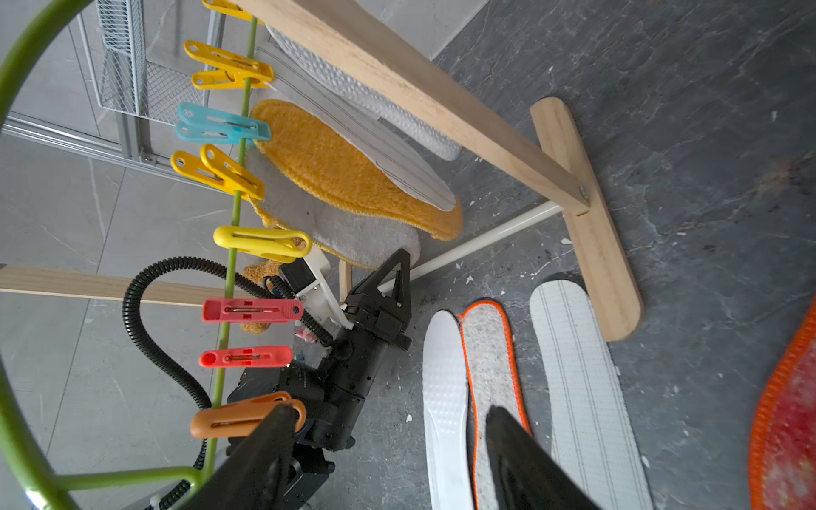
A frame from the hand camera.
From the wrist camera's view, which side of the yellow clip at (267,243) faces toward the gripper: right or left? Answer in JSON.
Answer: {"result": "right"}
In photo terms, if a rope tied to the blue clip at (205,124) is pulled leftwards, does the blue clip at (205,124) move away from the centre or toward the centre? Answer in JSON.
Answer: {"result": "away from the centre"}
